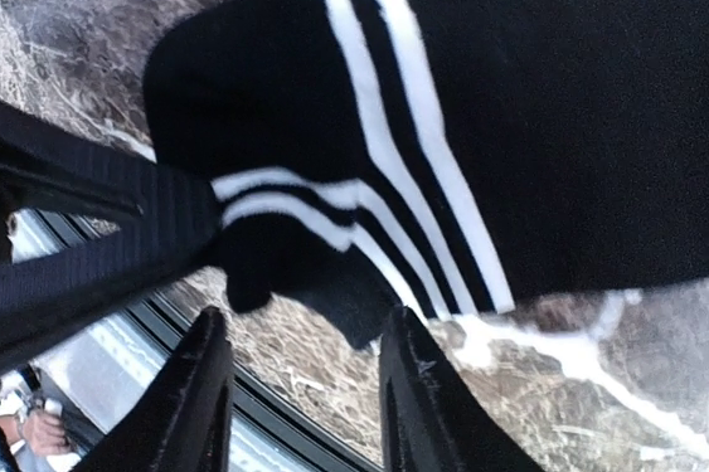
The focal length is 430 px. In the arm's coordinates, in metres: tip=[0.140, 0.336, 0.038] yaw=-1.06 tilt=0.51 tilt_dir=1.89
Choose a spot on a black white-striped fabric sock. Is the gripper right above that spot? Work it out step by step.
Black white-striped fabric sock: pixel (465, 126)
Spot straight below the gripper: (366, 253)
Gap right in the picture ≈ 0.018 m
Gap up in the picture ≈ 0.036 m
Picture right, in the arm's axes = (cos(yaw), sin(yaw)) = (cos(-1.06), sin(-1.06)) = (0.489, -0.872)
Picture up, in the arm's axes = (-sin(yaw), cos(yaw)) = (0.872, 0.489)
Move = gap right × picture right + gap up × picture up = 0.018 × (0.489, -0.872) + 0.036 × (0.872, 0.489) = (0.040, 0.002) m
Target = tip + move = (0.140, 0.336) + (0.040, 0.002) = (0.180, 0.338) m
Distance to move = √(0.040² + 0.002²) = 0.040 m
Lined up (within 0.02 m)? 0.040 ≥ 0.02, so no
